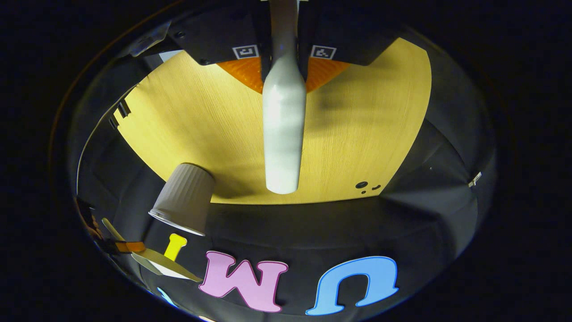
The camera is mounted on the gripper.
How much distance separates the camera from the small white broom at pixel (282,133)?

0.119 meters

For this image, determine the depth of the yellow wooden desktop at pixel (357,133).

0.324 meters

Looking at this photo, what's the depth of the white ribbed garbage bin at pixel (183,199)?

0.334 meters

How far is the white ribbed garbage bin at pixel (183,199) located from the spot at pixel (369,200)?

0.725 meters

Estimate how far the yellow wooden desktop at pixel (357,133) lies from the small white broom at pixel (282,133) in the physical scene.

0.278 meters

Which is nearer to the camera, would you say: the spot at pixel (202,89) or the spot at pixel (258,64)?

the spot at pixel (258,64)

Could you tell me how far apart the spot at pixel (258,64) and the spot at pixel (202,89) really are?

0.239 meters

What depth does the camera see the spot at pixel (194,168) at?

0.421 meters

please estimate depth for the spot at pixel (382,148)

0.353 meters

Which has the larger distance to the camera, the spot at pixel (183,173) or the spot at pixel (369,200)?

the spot at pixel (369,200)

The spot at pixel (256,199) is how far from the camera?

0.595 meters

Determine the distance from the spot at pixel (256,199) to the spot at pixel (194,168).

0.303 meters

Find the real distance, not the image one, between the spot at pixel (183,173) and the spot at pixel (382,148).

0.636 meters

